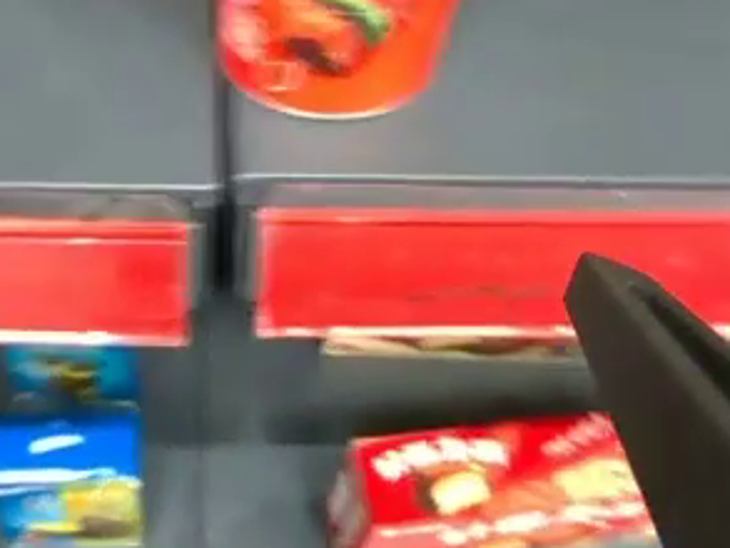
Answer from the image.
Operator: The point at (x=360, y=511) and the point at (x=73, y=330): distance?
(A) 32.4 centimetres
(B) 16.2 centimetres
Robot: (A) 32.4 centimetres
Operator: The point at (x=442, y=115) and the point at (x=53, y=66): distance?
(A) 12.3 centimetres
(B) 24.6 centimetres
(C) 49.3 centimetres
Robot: (A) 12.3 centimetres
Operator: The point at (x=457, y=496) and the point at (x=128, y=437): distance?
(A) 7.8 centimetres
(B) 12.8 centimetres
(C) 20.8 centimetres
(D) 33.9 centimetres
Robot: (C) 20.8 centimetres
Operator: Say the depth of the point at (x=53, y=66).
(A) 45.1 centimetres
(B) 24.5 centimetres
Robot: (B) 24.5 centimetres
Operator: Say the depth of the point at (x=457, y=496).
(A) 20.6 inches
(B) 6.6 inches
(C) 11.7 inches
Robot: (A) 20.6 inches
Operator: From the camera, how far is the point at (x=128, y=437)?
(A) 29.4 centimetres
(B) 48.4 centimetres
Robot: (B) 48.4 centimetres
